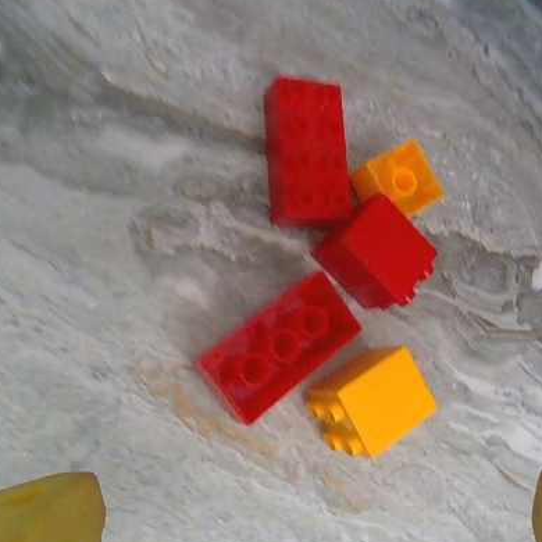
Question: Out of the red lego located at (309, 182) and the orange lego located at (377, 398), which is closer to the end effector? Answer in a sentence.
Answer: The fingertips lie closer to one of the red lego located at (309, 182) and the orange lego located at (377, 398): the orange lego.

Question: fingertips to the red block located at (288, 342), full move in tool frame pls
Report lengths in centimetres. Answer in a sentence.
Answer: Measured from the fingertips in the tool frame, the red block located at (288, 342) lies 1.1cm left, 4.2cm down and 12.5cm forward.

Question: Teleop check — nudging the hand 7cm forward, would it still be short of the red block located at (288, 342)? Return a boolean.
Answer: true

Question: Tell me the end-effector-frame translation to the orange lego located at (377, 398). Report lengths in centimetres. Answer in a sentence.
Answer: The fingertips will meet the orange lego located at (377, 398) after a gripper-frame move of 2.6cm right, 6.2cm down and 11.5cm forward.

